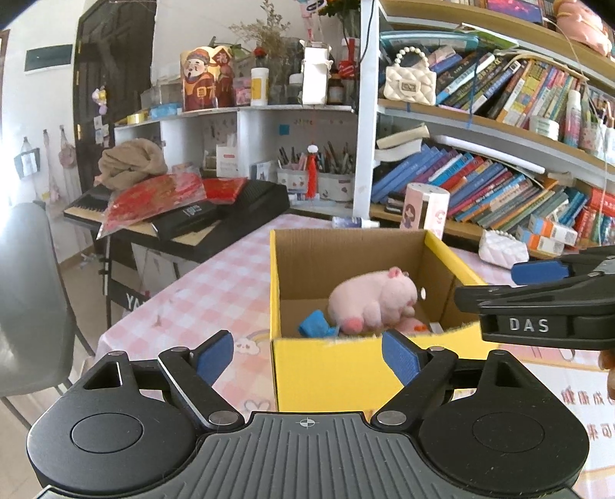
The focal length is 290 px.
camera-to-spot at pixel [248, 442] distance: 5.2 centimetres
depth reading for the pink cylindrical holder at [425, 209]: 45.2 centimetres
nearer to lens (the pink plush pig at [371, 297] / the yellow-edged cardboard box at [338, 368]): the yellow-edged cardboard box
